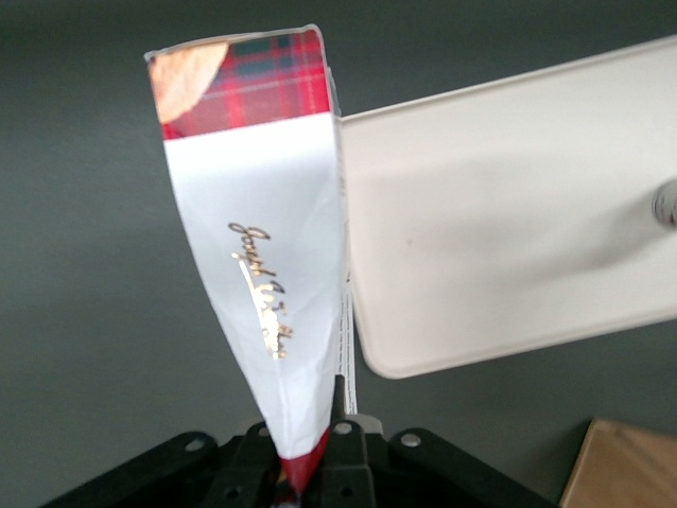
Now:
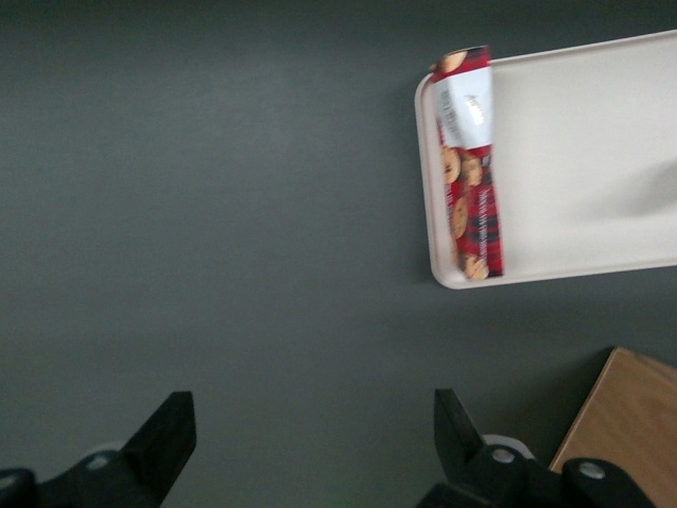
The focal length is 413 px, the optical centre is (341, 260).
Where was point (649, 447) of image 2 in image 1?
out of view
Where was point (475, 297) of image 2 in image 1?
[423, 383]
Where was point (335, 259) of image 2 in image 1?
hidden
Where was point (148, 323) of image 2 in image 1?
[18, 464]
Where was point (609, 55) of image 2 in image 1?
[541, 86]
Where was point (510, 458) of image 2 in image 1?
on the gripper
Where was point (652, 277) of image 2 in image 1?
[623, 336]
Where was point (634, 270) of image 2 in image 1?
[602, 331]
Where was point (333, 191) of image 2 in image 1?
hidden
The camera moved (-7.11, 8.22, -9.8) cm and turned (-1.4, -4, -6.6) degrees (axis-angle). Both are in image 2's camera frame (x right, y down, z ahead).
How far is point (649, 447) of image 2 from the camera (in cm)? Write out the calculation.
In image 1: out of view, so can't triangulate
Depth by eye ≈ 42.1 cm
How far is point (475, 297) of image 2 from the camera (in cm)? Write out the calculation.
In image 1: (423, 383)
Lens distortion: small
With the camera's turn undone = (423, 383) rotated by (1.4, 4, 6.6) degrees = (438, 384)
Parallax in y = 384 − 297 = 87 px
Pixels from centre = 384 − 260 = 124 px
Depth = (focal length × move down − pixels from centre × move ahead) / parallax = (413 × 8.22 − 124 × (-9.8)) / 87 = (3394.86 − (-1215.2)) / 87 = 4610.06 / 87 = 53.0 cm
